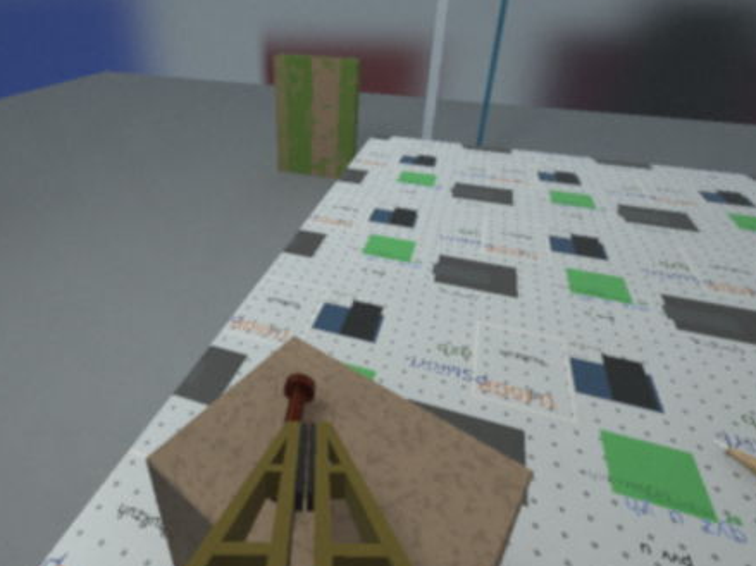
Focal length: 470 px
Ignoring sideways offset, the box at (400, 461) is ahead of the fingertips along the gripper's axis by 1.1 cm.
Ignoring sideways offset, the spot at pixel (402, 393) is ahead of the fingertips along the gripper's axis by 12.6 cm.
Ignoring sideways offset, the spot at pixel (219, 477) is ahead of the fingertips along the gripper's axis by 0.5 cm.
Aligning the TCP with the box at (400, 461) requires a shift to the right.
